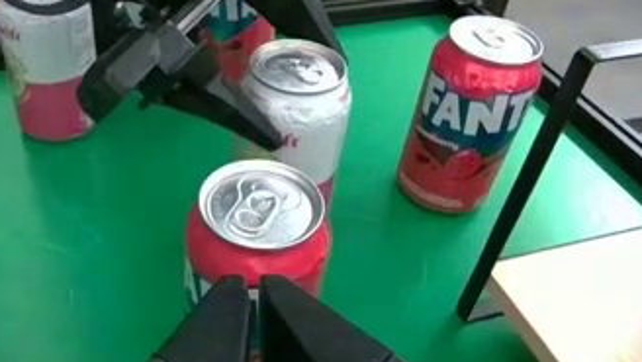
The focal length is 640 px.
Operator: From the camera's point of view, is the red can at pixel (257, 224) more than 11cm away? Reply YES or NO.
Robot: YES.
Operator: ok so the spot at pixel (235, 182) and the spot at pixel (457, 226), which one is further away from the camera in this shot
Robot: spot at pixel (457, 226)
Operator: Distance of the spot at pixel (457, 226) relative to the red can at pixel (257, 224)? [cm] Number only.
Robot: 22.7
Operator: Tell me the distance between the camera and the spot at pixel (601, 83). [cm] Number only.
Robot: 221.3
